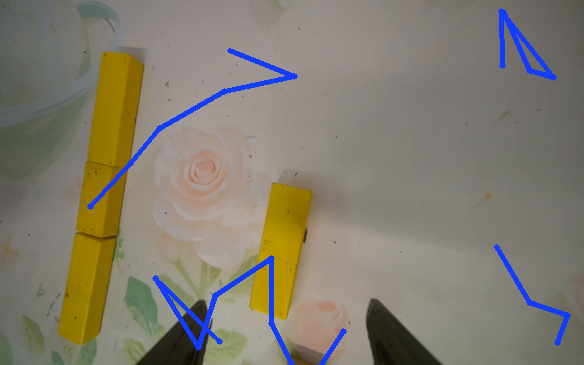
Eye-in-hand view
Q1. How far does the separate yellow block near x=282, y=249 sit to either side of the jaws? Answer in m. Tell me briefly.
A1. Something like 0.005 meters left.

